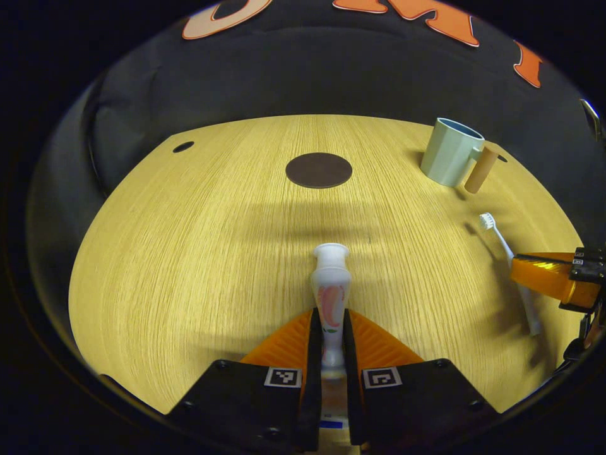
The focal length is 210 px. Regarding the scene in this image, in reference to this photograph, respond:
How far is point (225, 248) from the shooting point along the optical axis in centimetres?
18.3

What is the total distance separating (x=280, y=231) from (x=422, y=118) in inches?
18.86

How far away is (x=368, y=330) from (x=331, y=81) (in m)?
0.48

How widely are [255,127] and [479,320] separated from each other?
49.9cm

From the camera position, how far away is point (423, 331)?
0.386ft

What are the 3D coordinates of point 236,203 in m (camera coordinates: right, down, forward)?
(-0.076, -0.031, 0.220)

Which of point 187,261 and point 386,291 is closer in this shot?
point 386,291

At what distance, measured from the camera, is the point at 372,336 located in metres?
0.10

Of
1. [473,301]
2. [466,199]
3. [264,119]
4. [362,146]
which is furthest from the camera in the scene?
[264,119]

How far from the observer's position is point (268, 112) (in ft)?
1.32

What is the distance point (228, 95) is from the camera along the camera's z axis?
349mm

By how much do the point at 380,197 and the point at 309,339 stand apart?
0.18 meters

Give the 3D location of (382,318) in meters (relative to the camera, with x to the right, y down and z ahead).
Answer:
(0.058, 0.080, 0.131)

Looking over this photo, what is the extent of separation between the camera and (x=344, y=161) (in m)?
0.26

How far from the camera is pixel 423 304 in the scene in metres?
0.13

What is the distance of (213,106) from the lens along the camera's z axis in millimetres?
372

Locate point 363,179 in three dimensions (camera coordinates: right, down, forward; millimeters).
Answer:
(73, -68, 235)

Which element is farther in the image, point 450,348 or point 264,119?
point 264,119

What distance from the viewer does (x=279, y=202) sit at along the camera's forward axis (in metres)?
0.22

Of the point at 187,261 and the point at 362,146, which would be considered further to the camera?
the point at 362,146

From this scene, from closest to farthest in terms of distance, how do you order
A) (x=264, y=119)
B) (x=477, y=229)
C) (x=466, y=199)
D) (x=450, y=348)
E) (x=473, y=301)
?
(x=450, y=348), (x=473, y=301), (x=477, y=229), (x=466, y=199), (x=264, y=119)

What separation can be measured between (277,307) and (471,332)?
0.17 metres

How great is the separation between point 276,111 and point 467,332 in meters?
0.55
